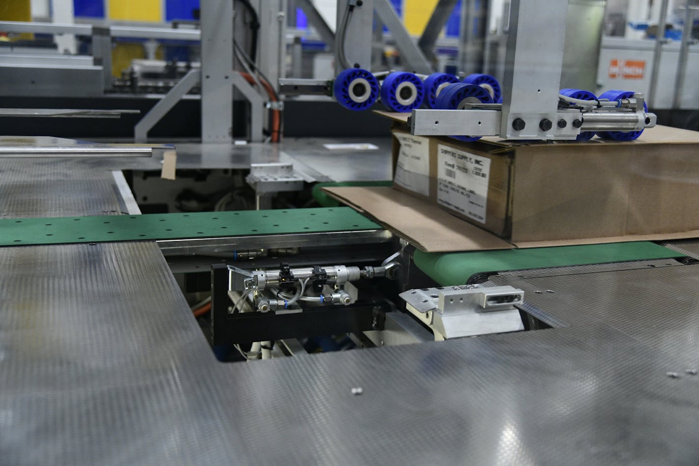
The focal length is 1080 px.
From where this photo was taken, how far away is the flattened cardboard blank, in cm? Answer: 160 cm
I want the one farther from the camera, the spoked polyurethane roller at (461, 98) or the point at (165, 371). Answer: the spoked polyurethane roller at (461, 98)
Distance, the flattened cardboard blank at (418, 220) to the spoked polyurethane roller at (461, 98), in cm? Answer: 19 cm
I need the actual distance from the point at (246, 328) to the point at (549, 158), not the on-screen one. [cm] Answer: 48 cm
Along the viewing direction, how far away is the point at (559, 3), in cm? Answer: 143 cm
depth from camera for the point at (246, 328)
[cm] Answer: 151 cm
